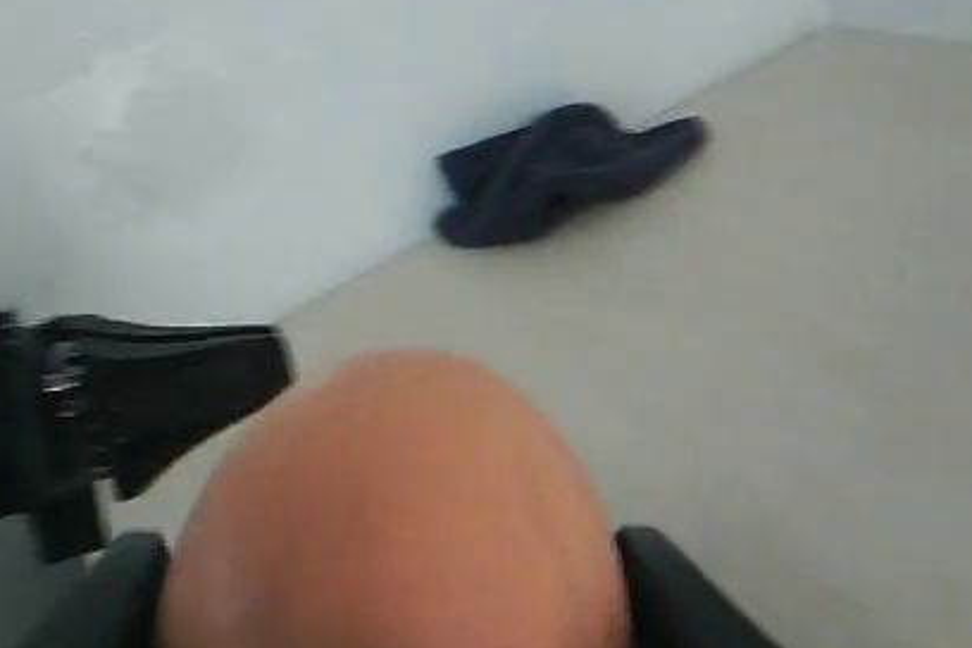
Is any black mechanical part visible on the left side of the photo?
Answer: Yes, one is visible.
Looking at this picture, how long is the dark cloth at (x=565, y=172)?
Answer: It's 8.3 inches long.
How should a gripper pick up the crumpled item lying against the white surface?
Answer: It should pinch a raised fold from above and lift gently, keeping clear of the adjacent white surface.
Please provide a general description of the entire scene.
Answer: A dark, crumpled piece of fabric lies on a plain beige surface beside a white wall-like surface. In the foreground is a large, rounded, orange-brown object with black parts on either side of it. Another black mechanical part extends into view from the left, and the image is somewhat blurry.
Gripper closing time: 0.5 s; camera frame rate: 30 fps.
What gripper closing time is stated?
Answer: 0.5 s
